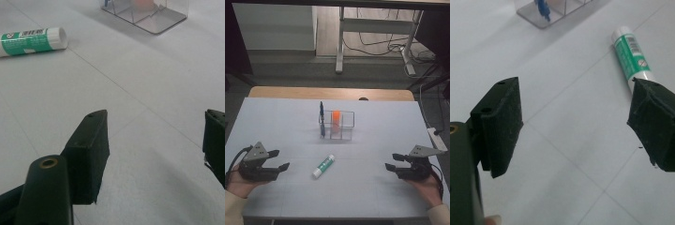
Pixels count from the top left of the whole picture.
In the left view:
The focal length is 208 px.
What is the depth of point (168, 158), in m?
0.148
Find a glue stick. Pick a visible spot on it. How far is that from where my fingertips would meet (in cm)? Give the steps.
Where the fingertips would meet: at (154, 126), depth ~ 11.2 cm
Glue stick: at (24, 41), depth ~ 24.1 cm
Forward = object depth - fingertip depth = 24.1 - 11.2 = 12.9 cm
Right of the fingertips ~ -14.2 cm
Down from the fingertips ~ -9.2 cm
Straight-line distance = sqrt(forward**2 + right**2 + down**2) = sqrt(12.9**2 + (-14.2)**2 + (-9.2)**2) = 21.3 cm
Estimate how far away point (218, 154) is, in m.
0.087
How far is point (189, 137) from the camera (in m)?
0.157
